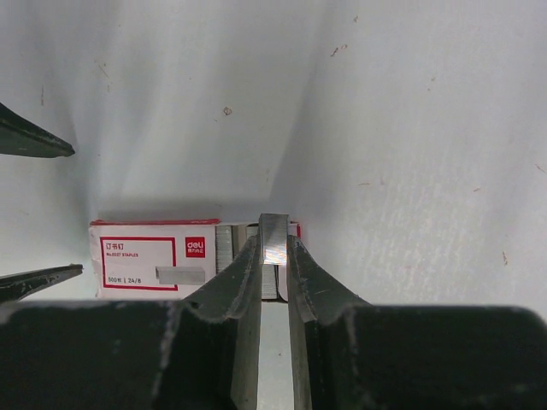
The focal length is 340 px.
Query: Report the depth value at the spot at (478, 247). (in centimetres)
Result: 15.0 cm.
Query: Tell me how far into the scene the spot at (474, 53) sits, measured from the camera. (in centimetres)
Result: 14.2 cm.
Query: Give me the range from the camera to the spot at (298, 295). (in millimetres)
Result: 84 mm.
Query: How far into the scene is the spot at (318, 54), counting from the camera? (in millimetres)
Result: 153 mm.
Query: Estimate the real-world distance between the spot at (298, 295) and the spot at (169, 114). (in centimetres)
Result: 12.5 cm.
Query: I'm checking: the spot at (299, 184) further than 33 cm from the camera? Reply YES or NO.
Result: NO.
